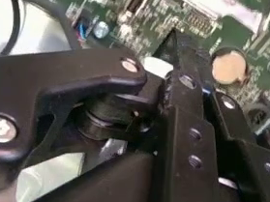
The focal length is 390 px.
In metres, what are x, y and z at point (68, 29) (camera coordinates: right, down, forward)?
(-0.032, -0.034, 0.184)

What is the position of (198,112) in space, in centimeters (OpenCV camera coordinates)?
(1.9, 0.3, 11.4)

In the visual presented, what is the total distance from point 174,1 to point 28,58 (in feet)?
0.405

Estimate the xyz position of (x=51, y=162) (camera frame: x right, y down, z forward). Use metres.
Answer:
(-0.032, 0.024, 0.153)

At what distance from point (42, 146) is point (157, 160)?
3.2cm

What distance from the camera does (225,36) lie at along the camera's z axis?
0.211 m

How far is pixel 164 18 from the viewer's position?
0.207 meters

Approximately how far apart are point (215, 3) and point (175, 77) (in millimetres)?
42

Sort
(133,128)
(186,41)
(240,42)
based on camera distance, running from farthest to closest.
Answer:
(240,42) > (186,41) > (133,128)

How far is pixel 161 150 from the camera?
90 millimetres

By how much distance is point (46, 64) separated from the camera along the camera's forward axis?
0.098 m

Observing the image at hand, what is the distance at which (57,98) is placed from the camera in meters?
0.094

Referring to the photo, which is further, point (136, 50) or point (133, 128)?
point (136, 50)

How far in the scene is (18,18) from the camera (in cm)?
21.3

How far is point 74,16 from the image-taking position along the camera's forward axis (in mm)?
208

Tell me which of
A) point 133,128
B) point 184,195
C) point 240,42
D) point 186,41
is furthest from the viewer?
point 240,42

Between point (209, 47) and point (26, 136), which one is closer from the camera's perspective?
point (26, 136)

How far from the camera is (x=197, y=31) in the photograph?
210mm

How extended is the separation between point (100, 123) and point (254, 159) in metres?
0.045

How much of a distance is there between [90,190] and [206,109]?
6.7 centimetres

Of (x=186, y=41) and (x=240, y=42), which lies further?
(x=240, y=42)

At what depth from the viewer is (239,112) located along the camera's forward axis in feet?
0.437

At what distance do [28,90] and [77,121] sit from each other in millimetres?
31
